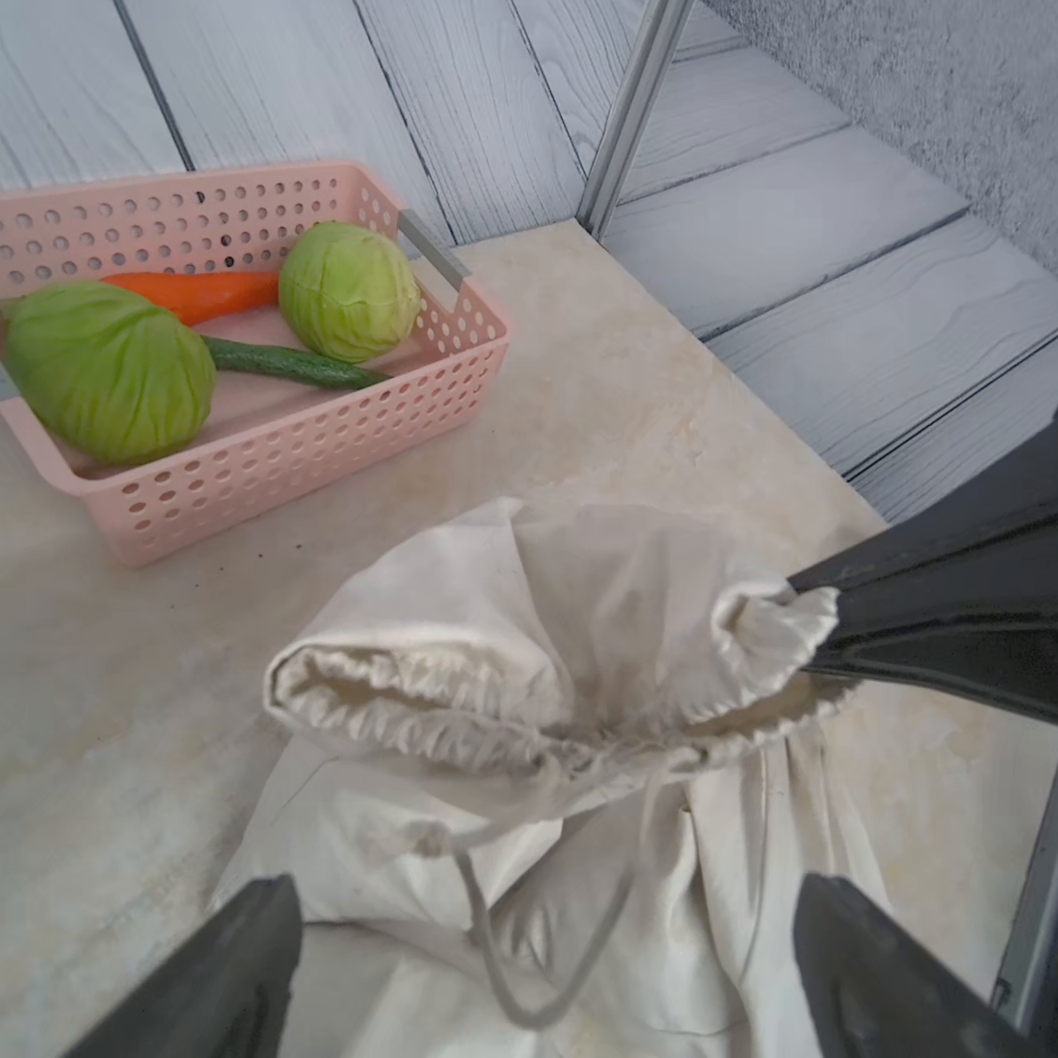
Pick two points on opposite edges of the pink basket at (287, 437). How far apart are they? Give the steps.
True size ≈ 21.3 cm
Opposite edges: (157, 176), (298, 495)
Size in the image = √((298 − 157)² + (495 − 176)²) = 349 px
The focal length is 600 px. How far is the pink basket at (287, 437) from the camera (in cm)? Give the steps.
Distance from the camera = focal length × true size ÷ size in the image = 600 × 21.3 ÷ 349 = 36.6 cm
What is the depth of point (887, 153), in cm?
53.5
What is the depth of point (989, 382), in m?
0.545
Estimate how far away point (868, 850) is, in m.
0.295
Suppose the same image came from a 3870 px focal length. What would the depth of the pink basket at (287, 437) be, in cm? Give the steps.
Distance from the camera = focal length × true size ÷ size in the image = 3870 × 21.3 ÷ 349 = 236.2 cm
